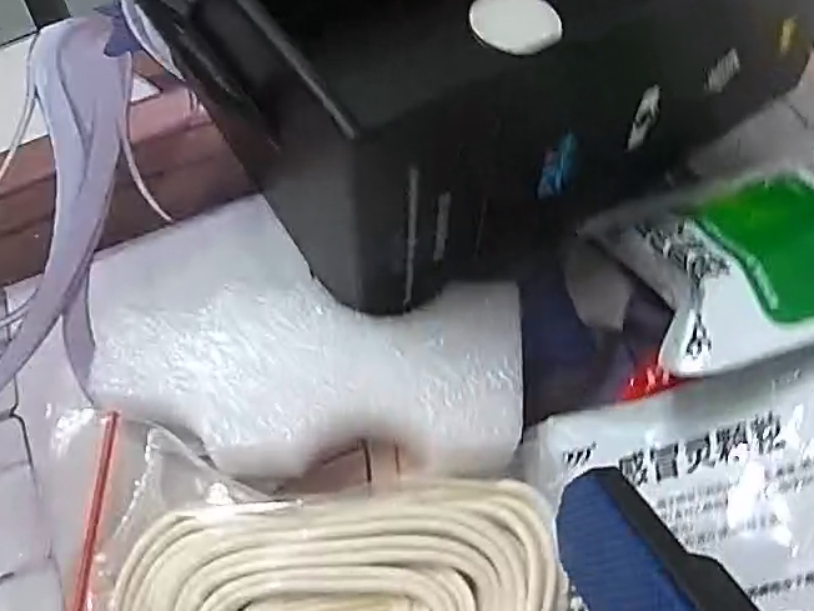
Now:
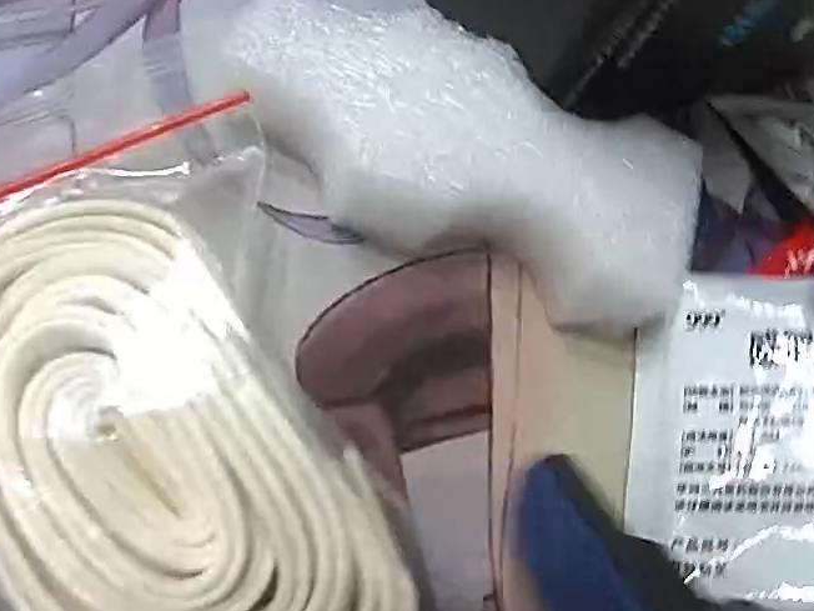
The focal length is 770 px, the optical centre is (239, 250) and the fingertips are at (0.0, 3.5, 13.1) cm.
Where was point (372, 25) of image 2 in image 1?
[198, 318]
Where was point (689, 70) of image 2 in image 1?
[519, 228]
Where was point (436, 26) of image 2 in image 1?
[264, 285]
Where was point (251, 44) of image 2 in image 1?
[112, 370]
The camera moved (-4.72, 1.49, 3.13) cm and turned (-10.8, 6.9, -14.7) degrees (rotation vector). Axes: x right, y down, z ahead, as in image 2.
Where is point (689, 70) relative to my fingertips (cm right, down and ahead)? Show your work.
Same point in image 1: (519, 228)
Lens distortion: too large to triangulate
Estimated depth ~ 13.8 cm
Right of the camera ~ 9.4 cm
Down from the camera ~ -3.8 cm
From the fingertips = (right, down, depth) - fingertips = (9.4, -3.8, 13.8) - (0.0, 3.5, 13.1) = (9.4, -7.3, 0.7) cm
Is that point where the fingertips would close? no
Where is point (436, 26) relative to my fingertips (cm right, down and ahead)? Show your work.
Same point in image 1: (264, 285)
Lens distortion: small
With the camera's turn undone = (264, 285) rotated by (10.8, -6.9, 14.7) degrees = (181, 134)
Parallax in x = 181 - 436 = -255 px
Pixels from centre = 181 - 239 = -58 px
Depth = (focal length * move right - pixels from centre * move ahead) / parallax = (770 * (-4.72) - (-58) * 3.13) / (-255) = (-3634.4 - (-181.54)) / (-255) = -3452.86 / (-255) = 13.5 cm
Right of the camera ~ 3.6 cm
Down from the camera ~ -4.1 cm
From the fingertips = (right, down, depth) - fingertips = (3.6, -4.1, 13.5) - (0.0, 3.5, 13.1) = (3.6, -7.6, 0.4) cm
Is that point where the fingertips would close? no
